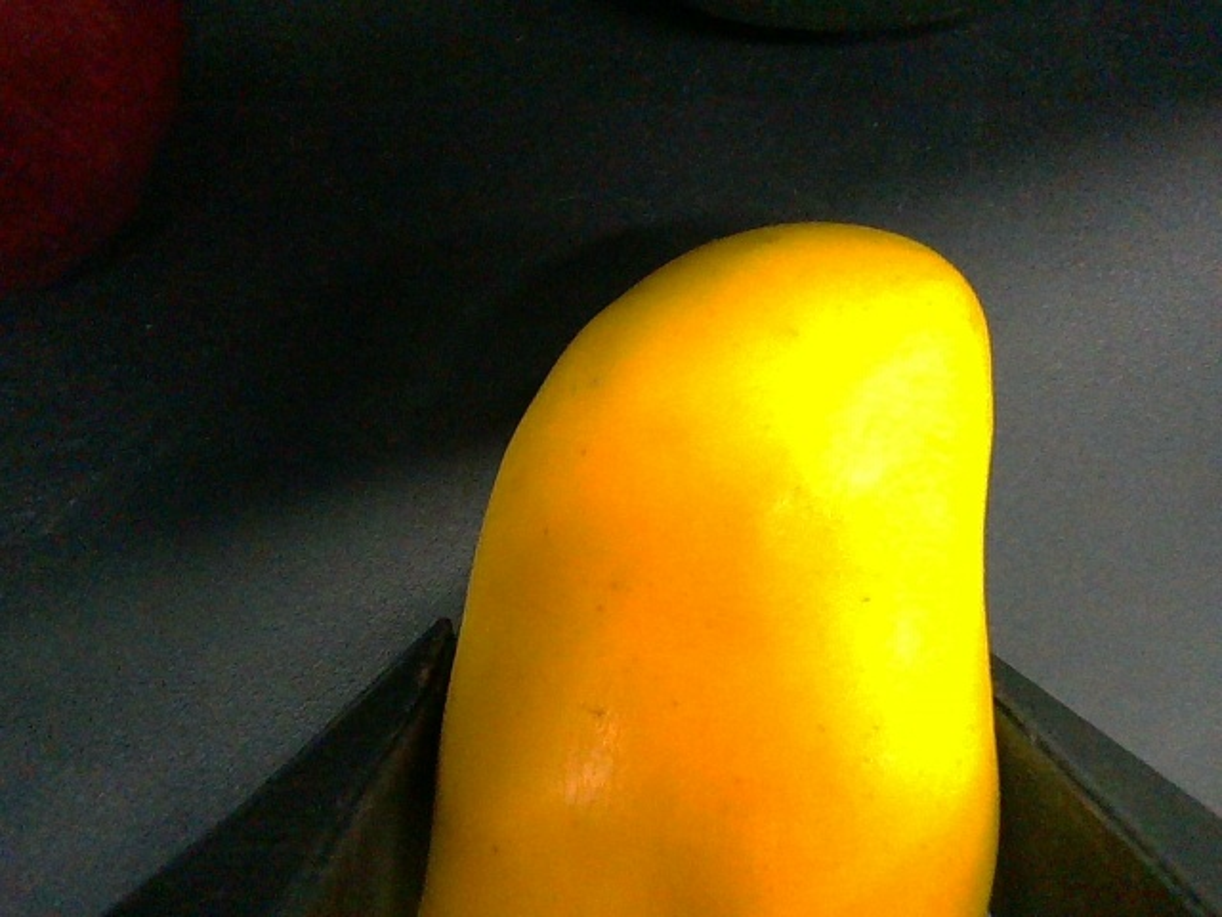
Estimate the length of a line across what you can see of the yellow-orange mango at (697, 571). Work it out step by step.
Physical size ≈ 5.2 cm
Edge pixels: (472, 571), (984, 571)
Size in pixels = 984 − 472 = 512 px
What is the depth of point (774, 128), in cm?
12.7
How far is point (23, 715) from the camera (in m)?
0.11
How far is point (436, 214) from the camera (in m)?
0.12
